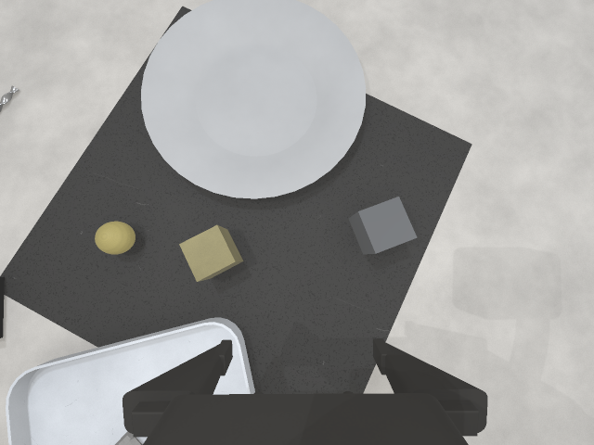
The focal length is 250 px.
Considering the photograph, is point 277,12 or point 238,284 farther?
point 277,12

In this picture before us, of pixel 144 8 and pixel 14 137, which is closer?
pixel 14 137

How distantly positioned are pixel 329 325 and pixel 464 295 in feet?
0.435

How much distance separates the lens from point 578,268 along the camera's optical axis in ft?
0.814

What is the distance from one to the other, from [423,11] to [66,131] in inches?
15.88

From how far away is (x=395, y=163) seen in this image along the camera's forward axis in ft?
0.851

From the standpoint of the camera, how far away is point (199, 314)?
0.236 metres

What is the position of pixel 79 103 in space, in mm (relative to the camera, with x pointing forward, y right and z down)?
(263, -224, -123)

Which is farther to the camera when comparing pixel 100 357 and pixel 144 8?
pixel 144 8

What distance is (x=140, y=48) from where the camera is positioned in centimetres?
27.3

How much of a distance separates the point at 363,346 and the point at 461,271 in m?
0.119

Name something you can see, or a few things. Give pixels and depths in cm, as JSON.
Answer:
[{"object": "plate", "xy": [253, 96], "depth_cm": 26.2}, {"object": "ball", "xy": [115, 237], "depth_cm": 21.7}, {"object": "block", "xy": [211, 253], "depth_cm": 20.9}]

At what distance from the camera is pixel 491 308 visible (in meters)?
0.241

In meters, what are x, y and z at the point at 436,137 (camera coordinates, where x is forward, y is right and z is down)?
(0.264, 0.145, -0.088)

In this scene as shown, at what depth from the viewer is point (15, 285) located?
0.775 feet

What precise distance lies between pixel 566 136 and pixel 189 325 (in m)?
0.419

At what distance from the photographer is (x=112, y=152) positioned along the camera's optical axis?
10.07 inches

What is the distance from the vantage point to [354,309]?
0.783 ft
